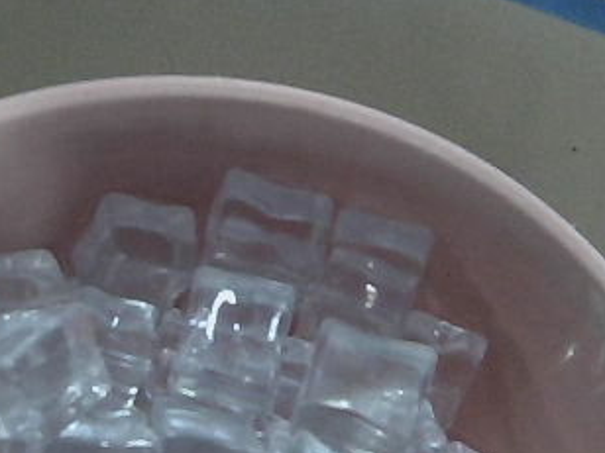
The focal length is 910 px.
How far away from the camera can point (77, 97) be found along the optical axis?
0.143 meters

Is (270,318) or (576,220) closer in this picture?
(270,318)

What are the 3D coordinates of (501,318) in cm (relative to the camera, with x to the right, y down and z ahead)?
(4.2, 2.0, 19.6)

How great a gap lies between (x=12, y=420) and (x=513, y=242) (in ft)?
0.341

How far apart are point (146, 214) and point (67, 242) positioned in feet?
0.065

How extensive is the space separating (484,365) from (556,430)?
0.022 m

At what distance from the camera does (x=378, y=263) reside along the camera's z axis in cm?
19.4

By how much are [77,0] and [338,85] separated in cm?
7.5

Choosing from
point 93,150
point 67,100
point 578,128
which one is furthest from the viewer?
point 578,128

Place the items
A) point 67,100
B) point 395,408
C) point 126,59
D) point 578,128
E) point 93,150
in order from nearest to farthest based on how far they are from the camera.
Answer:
point 67,100, point 93,150, point 395,408, point 126,59, point 578,128

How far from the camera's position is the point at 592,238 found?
0.267 metres

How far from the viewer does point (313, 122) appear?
0.156 metres

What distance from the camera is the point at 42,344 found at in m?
0.178

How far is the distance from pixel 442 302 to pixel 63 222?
0.086 metres

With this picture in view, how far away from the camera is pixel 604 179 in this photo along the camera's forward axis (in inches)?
10.54

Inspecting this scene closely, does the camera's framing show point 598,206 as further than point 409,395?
Yes

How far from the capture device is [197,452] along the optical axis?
18.6 centimetres

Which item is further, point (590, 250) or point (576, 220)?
point (576, 220)

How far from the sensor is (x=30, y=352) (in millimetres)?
177

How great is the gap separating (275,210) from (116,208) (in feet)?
0.118

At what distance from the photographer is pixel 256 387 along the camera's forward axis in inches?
7.37

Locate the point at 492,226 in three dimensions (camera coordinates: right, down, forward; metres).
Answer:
(0.035, 0.000, 0.170)

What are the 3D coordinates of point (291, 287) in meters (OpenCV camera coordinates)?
(-0.002, 0.013, 0.191)
